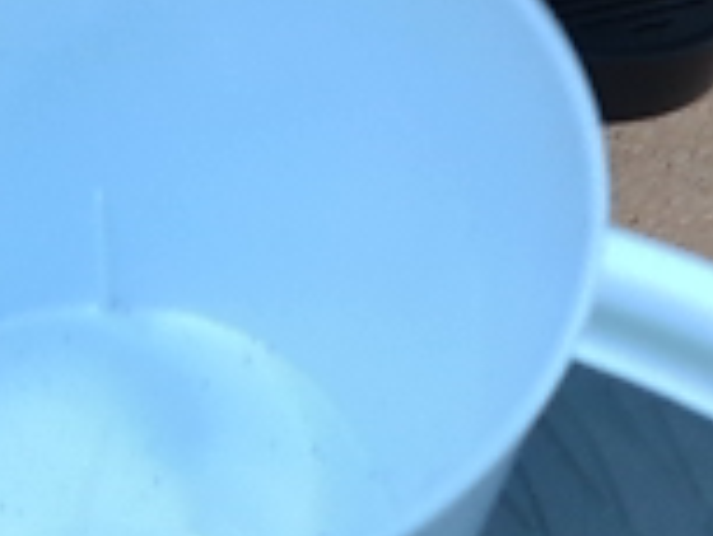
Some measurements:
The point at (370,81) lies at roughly 124 millimeters from the camera.
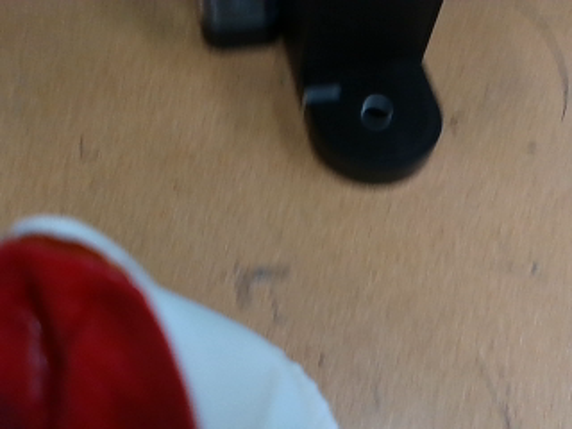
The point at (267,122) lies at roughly 506 millimeters from the camera.
